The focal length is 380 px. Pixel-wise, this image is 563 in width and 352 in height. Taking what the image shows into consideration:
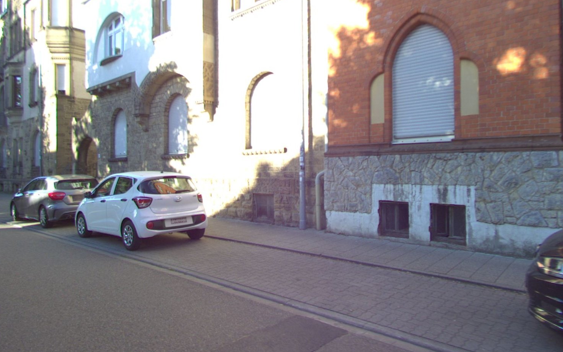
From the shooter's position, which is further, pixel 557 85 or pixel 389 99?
pixel 389 99

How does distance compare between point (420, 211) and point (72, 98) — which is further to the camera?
point (72, 98)

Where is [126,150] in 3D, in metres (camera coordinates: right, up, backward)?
(-6.16, 0.99, -15.01)

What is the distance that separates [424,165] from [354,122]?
69.1 inches

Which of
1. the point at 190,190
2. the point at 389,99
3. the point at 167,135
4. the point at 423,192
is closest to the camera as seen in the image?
the point at 423,192

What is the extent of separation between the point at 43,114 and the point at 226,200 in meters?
16.3

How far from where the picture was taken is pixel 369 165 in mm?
7725

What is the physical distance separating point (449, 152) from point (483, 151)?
21.2 inches

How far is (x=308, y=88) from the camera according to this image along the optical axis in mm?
9084

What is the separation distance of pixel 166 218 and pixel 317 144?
12.4 feet

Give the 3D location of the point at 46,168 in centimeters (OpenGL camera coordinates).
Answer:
(-1316, 41, -2110)

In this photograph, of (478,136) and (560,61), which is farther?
(478,136)

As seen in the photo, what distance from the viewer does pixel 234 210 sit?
35.4 ft

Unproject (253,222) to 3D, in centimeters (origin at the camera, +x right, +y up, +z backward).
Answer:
(-77, -123, -1035)

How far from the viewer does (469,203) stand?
21.4 ft

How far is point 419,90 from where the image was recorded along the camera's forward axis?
7.29 meters

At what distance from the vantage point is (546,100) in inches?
229

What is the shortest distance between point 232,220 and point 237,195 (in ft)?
2.33

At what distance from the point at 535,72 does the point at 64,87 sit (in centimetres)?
2213

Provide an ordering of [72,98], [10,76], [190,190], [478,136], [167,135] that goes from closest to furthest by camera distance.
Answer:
1. [478,136]
2. [190,190]
3. [167,135]
4. [72,98]
5. [10,76]

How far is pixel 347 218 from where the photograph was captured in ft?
26.4

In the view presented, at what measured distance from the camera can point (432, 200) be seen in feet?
22.6

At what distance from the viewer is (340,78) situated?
8.19m
